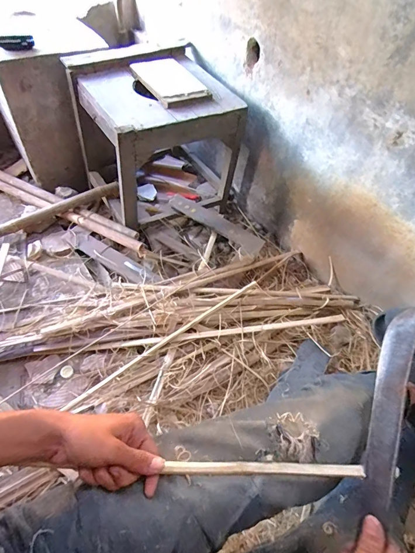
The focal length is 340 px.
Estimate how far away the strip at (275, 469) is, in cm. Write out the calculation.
Edge pixels: (163, 467), (364, 470)
True size ~ 23.6 cm
Size in pixels = sqrt((364 - 163)**2 + (470 - 467)**2) = 201 px
Distance = focal length * true size / size in pixels = 340 * 23.6 / 201 = 39.9 cm
